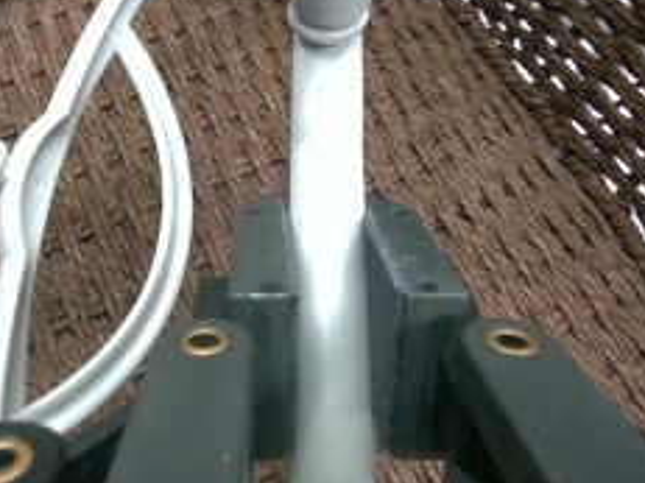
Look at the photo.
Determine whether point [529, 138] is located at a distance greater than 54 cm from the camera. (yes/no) No
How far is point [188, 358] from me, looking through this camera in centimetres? Depth: 6.9 cm.
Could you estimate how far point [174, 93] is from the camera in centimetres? Around 23.2 cm.
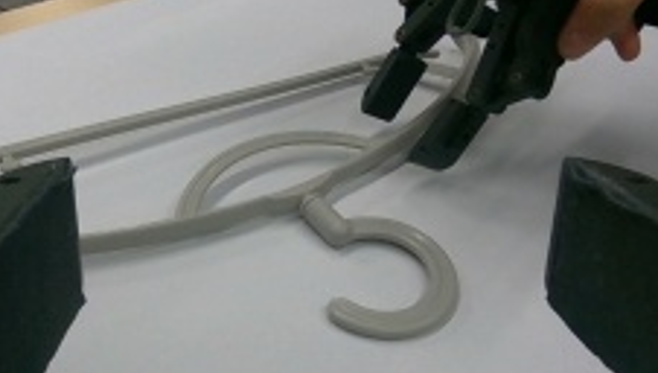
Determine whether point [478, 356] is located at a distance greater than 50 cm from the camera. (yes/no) No
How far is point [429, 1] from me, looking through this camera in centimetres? Depth: 33.6 cm.
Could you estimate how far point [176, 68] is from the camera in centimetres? Around 42.3 cm.
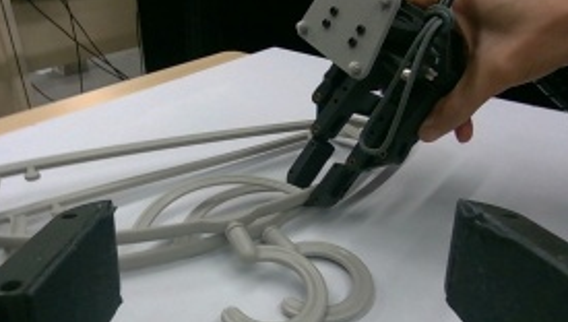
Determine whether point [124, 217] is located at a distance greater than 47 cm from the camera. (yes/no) No
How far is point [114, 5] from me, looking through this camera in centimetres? Depth: 171.4 cm.
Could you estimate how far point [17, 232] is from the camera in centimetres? Around 27.3 cm.
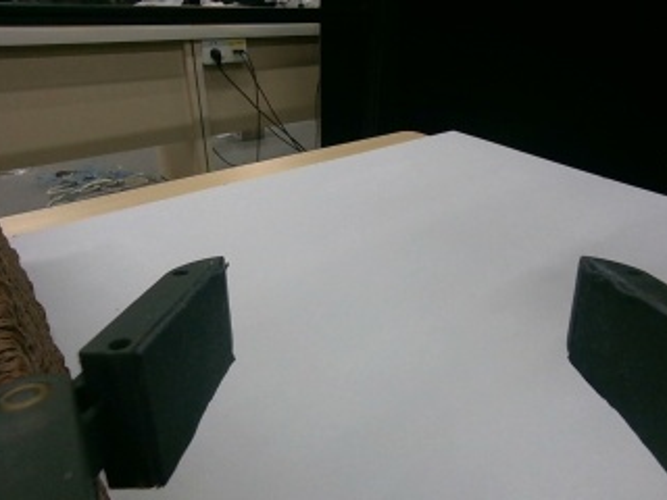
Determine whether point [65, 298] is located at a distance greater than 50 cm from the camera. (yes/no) No
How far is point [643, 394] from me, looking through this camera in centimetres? Depth: 7.4 cm.
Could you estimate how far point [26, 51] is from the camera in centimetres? Around 131.1 cm.
